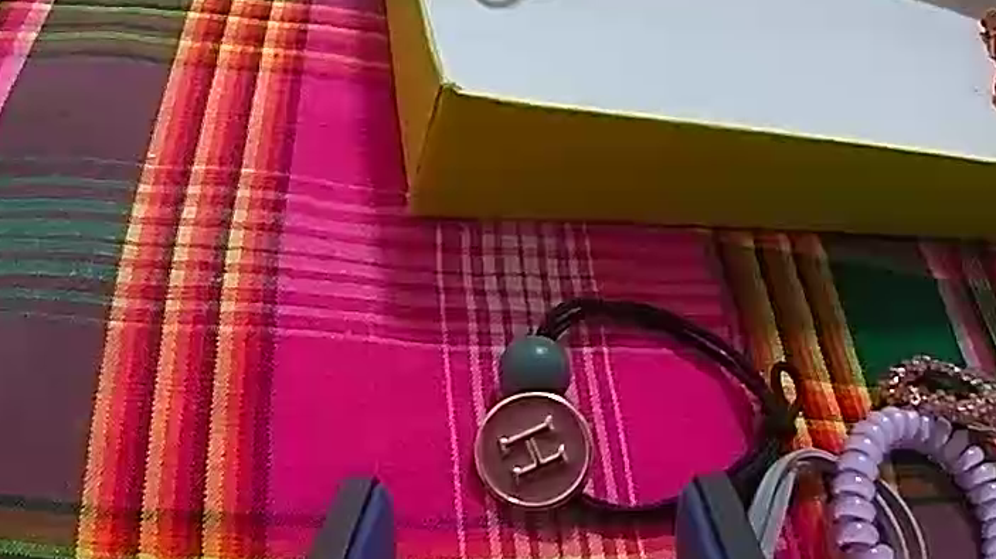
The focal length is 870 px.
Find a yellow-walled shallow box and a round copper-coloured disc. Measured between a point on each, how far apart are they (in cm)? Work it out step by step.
Yellow-walled shallow box: at (761, 45), depth ≈ 26.2 cm
Round copper-coloured disc: at (533, 447), depth ≈ 14.6 cm
Gap in the image plane ≈ 12.3 cm
Depth gap = 26.2 - 14.6 = 11.6 cm
Straight-line distance = sqrt(gap in the image plane^2 + depth gap^2) = sqrt(12.3^2 + 11.6^2) = 16.9 cm
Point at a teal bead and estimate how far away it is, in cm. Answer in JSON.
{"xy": [533, 365], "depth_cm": 15.5}
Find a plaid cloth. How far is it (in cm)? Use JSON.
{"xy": [37, 295], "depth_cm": 14.2}
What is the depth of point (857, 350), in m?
0.195
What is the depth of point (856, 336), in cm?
19.7
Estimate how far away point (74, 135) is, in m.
0.166
